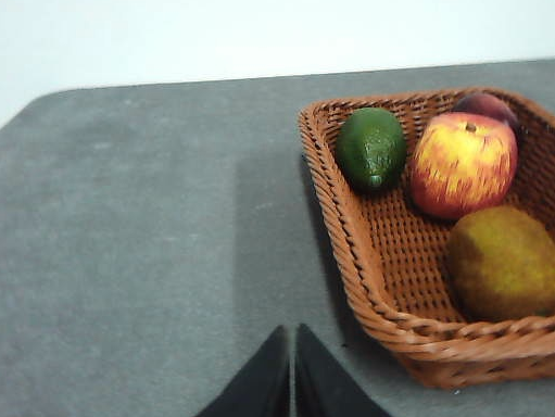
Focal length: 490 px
Measured from the camera, the wicker basket at x=371, y=287 is 21.9 centimeters away.
The real-world distance between the wicker basket at x=371, y=287 and the yellow-brown fruit at x=509, y=263 is approximately 8.0 centimeters.
For point x=162, y=229 versus point x=197, y=162, closer to the camera is point x=162, y=229.
